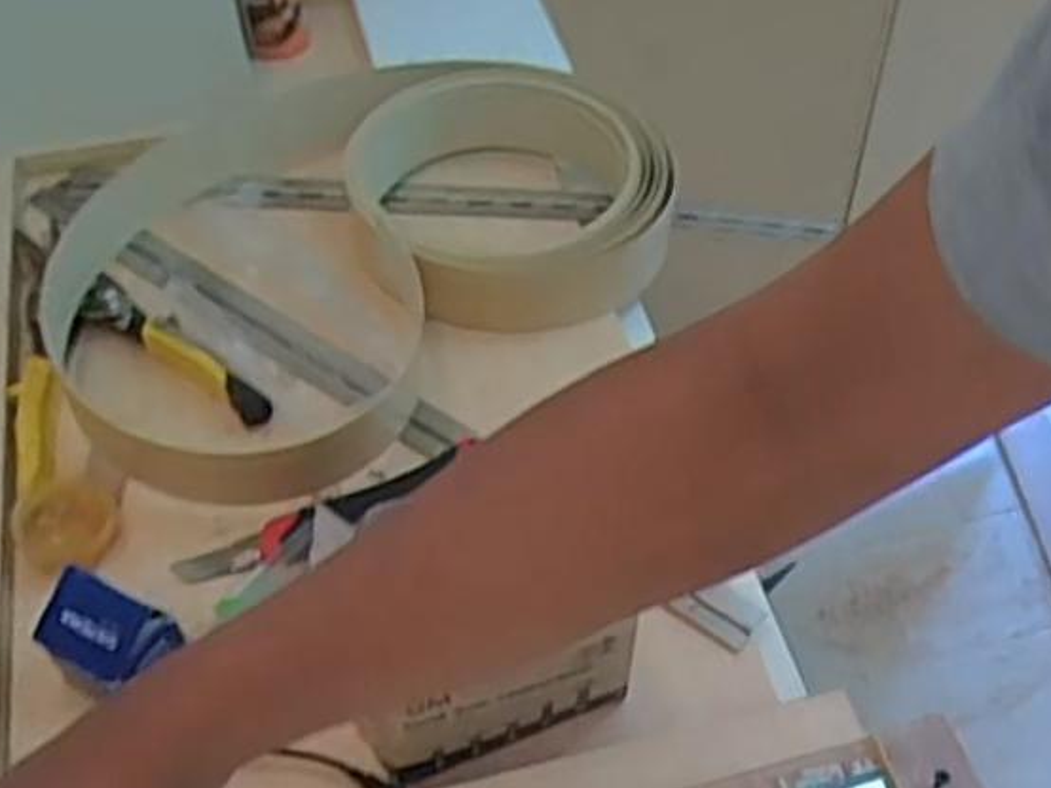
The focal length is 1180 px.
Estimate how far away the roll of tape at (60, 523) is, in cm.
64.2
